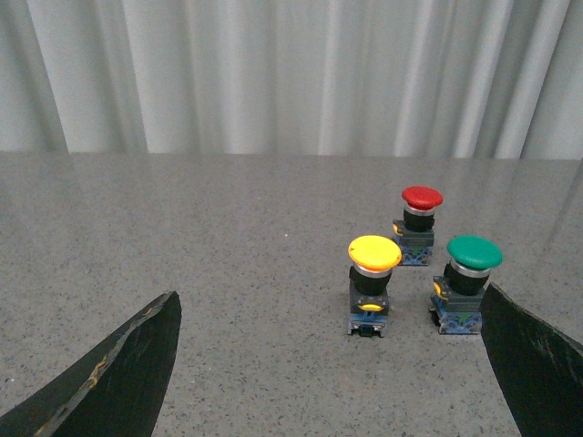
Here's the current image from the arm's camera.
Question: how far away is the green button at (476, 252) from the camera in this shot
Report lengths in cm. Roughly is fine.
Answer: It's roughly 27 centimeters from the lens.

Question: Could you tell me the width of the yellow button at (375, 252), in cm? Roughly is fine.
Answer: Best guess: 4 centimeters.

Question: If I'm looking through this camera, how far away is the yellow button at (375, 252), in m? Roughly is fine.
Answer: Depth: 0.27 meters.

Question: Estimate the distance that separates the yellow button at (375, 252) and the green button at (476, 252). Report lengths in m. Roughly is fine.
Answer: roughly 0.07 meters

